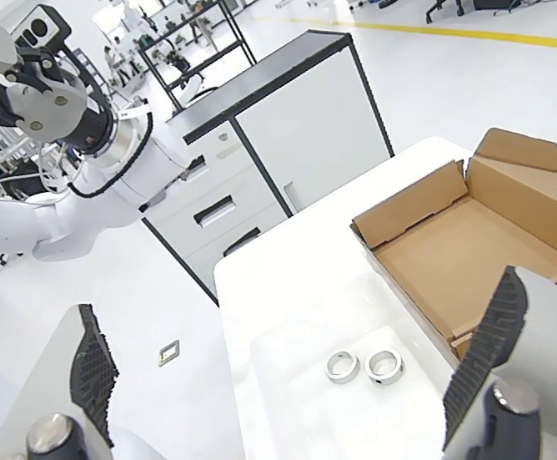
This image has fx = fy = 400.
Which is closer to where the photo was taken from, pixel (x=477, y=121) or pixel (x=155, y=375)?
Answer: pixel (x=155, y=375)
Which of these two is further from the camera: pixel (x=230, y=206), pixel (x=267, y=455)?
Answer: pixel (x=230, y=206)
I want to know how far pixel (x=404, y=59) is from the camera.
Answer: approximately 3.36 m
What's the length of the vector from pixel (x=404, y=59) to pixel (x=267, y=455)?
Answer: approximately 3.48 m
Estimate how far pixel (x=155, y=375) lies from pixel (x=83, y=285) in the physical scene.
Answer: approximately 1.50 m
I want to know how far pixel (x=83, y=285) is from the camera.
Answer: approximately 2.95 m
